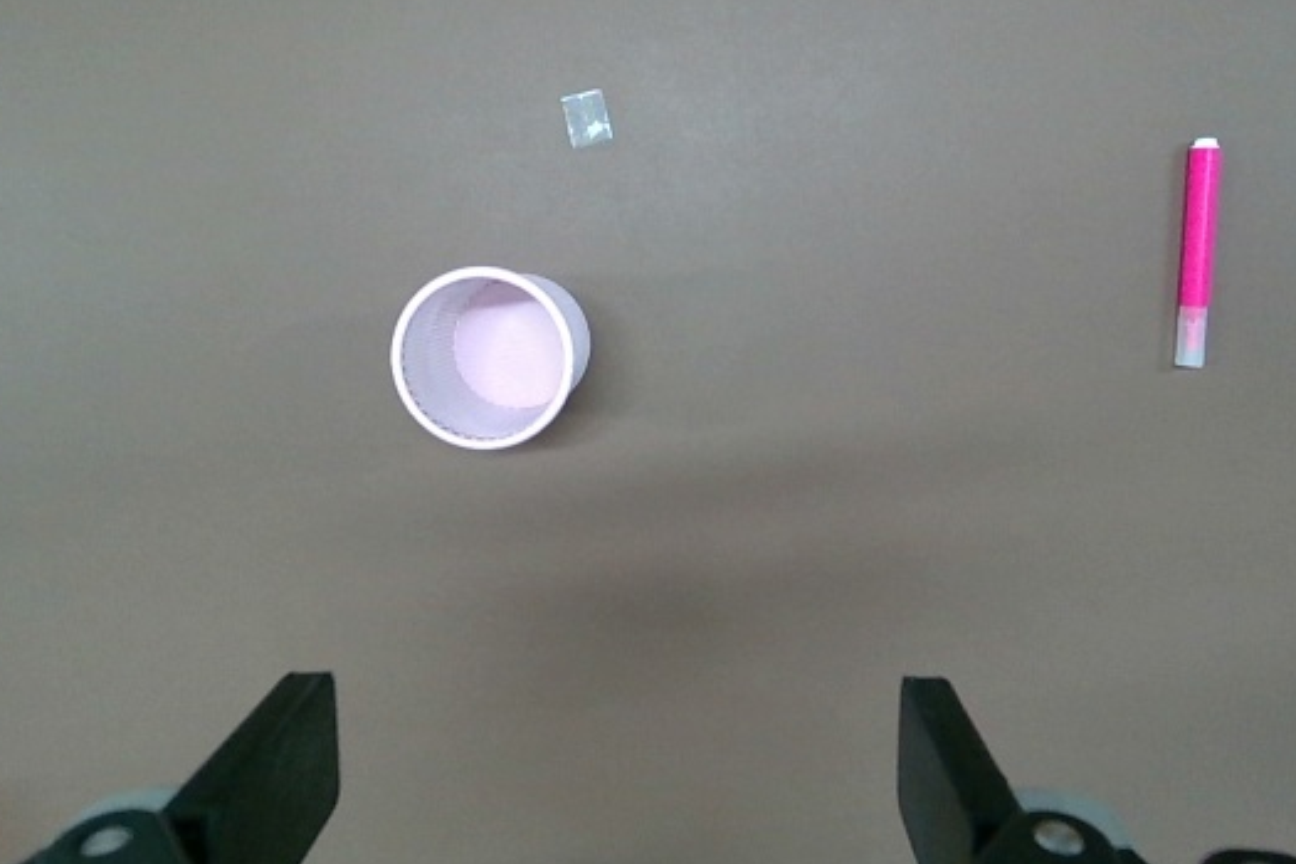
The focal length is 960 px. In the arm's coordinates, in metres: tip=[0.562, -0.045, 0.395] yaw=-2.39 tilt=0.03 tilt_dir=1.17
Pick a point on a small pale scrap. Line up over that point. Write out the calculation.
Small pale scrap: at (588, 127)
Going straight down, the gripper lands at: (680, 376)
Gap right in the picture ≈ -0.050 m
Gap up in the picture ≈ 0.144 m
Picture right, in the arm's axes = (cos(yaw), sin(yaw)) = (cos(-2.39), sin(-2.39)) = (-0.731, -0.683)
Picture up, in the arm's axes = (-sin(yaw), cos(yaw)) = (0.683, -0.731)
Move = gap right * picture right + gap up * picture up = -0.050 * (-0.731, -0.683) + 0.144 * (0.683, -0.731) = (0.135, -0.071) m
Goal = tip + move = (0.562, -0.045) + (0.135, -0.071) = (0.697, -0.116) m
Distance to move = sqrt(0.135^2 + (-0.071)^2) = 0.153 m
Lined up before moving (within 0.02 m)? 0.153 >= 0.02, so no
